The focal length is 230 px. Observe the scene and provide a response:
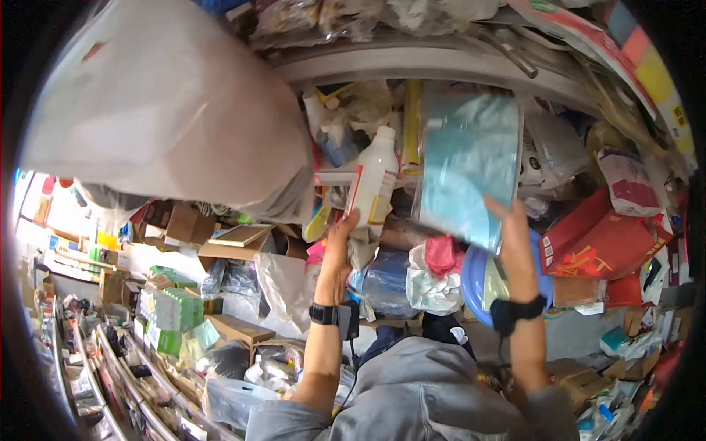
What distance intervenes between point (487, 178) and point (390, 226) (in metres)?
0.605

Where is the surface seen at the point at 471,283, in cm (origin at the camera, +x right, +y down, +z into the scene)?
(34.0, 17.1, 61.2)

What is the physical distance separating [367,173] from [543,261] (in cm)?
60.5

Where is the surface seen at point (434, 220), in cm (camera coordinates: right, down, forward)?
(13.2, -1.2, 37.9)

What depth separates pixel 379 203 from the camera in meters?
0.356

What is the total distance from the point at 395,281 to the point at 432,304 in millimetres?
203

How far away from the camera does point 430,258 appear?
756 mm

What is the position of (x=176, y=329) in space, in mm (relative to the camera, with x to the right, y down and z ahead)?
(-1361, 761, 1141)

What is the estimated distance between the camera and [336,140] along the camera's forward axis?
46.9 centimetres

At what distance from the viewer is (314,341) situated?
1.191ft

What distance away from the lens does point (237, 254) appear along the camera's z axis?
0.882 metres

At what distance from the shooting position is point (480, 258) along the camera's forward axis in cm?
61.6

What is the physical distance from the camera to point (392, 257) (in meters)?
1.025

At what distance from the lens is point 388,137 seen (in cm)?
34.6

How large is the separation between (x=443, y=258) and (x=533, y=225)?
37.1 centimetres

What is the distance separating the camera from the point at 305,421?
0.623ft

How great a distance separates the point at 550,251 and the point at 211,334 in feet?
6.578

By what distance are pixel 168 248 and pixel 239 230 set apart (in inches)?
60.39
